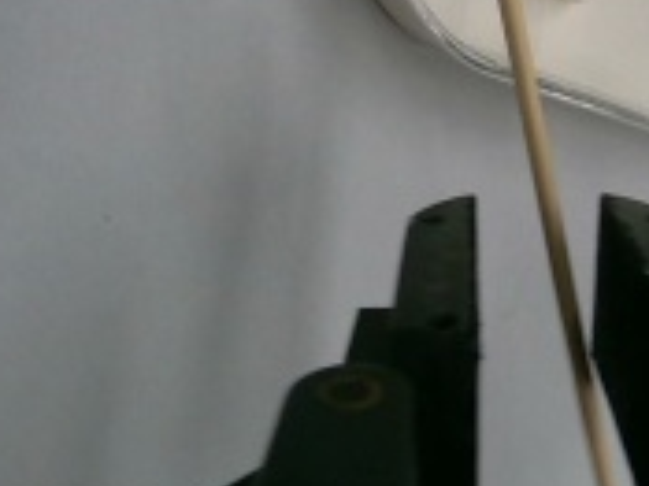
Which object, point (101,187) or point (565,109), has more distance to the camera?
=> Point (565,109).
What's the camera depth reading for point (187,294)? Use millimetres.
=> Approx. 130mm.
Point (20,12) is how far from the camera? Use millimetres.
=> Approx. 115mm.
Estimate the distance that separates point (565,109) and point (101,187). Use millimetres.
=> Approx. 100mm.
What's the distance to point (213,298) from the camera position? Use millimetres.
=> Approx. 133mm.
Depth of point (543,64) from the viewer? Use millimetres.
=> Approx. 163mm.
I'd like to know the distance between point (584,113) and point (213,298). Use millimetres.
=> Approx. 95mm.
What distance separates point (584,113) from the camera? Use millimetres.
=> Approx. 175mm.
